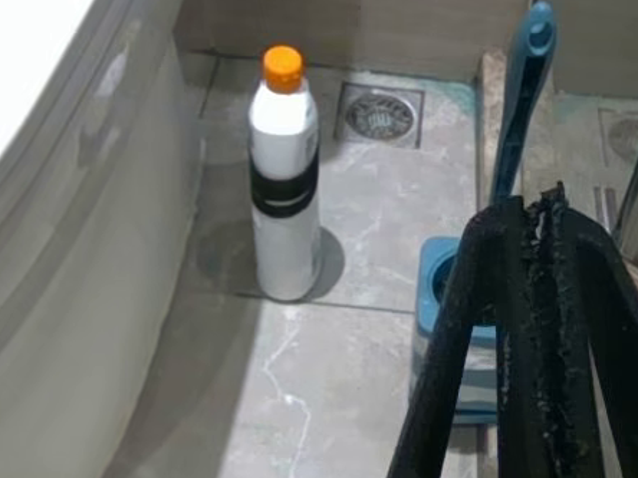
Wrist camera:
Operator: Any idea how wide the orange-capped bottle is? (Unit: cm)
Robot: I'd estimate 5.4 cm.
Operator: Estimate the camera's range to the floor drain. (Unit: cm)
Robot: Estimated at 98.7 cm.
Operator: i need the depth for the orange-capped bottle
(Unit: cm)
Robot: 72.4 cm or so.
